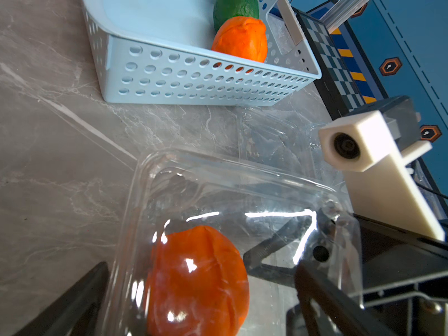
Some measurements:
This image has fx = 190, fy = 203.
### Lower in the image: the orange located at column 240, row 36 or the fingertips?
the fingertips

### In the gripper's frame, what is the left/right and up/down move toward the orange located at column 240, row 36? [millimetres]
right by 44 and up by 116

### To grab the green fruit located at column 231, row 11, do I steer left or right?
right

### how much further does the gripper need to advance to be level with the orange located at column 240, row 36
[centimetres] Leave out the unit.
20.9

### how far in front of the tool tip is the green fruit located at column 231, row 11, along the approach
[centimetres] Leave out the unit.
26.9

